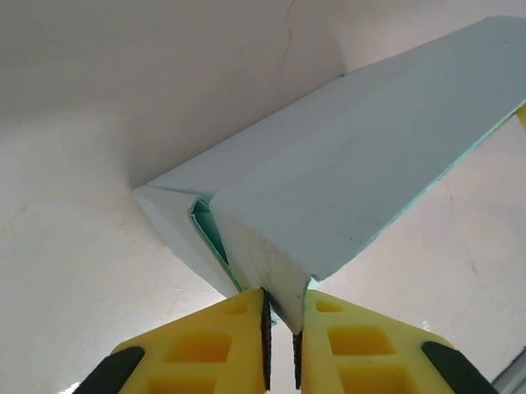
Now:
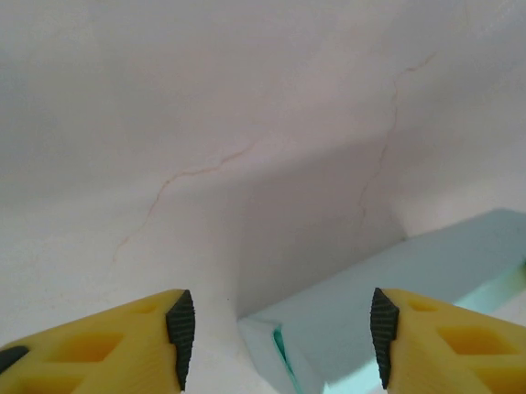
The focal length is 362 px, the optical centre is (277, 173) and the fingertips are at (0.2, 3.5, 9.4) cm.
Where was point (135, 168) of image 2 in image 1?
out of view
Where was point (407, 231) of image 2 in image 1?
[347, 65]
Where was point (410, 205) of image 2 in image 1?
[352, 31]
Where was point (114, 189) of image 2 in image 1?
out of view
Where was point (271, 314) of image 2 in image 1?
[182, 180]
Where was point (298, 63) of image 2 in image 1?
out of view
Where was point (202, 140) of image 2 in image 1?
out of view
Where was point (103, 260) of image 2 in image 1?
out of view
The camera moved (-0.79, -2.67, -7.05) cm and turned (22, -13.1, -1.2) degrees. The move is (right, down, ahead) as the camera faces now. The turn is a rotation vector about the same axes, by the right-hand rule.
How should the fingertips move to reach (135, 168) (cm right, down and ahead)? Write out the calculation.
Same point in image 1: out of view, so can't triangulate
Depth: about 26.0 cm
Right of the camera = (x - centre x) * depth / focal length = (135 - 277) * 26.0 / 362 = -10.2 cm
Down from the camera = (y - centre y) * depth / focal length = (168 - 173) * 26.0 / 362 = -0.4 cm
From the fingertips = (right, down, depth) - fingertips = (-10.2, -0.4, 26.0) - (0.2, 3.5, 9.4) = (-10.4, -3.9, 16.6) cm
Is that point where the fingertips would close? no
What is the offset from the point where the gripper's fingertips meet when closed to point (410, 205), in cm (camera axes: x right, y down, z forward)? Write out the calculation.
Same point in image 1: (352, 31)
Lens distortion: small
With the camera's turn undone = (352, 31) rotated by (-22, 13.1, 1.2) degrees = (438, 175)
Parallax in y = 175 - 205 = -30 px
Pixels from centre = 175 - 173 = 2 px
Depth = (focal length * move down - pixels from centre * move ahead) / parallax = (362 * (-2.67) - 2 * (-7.05)) / (-30) = (-966.54 - (-14.1)) / (-30) = -952.44 / (-30) = 31.7 cm
Right of the camera = (x - centre x) * depth / focal length = (410 - 277) * 31.7 / 362 = 11.6 cm
Down from the camera = (y - centre y) * depth / focal length = (205 - 173) * 31.7 / 362 = 2.8 cm
From the fingertips = (right, down, depth) - fingertips = (11.6, 2.8, 31.7) - (0.2, 3.5, 9.4) = (11.4, -0.7, 22.3) cm
Is that point where the fingertips would close? no
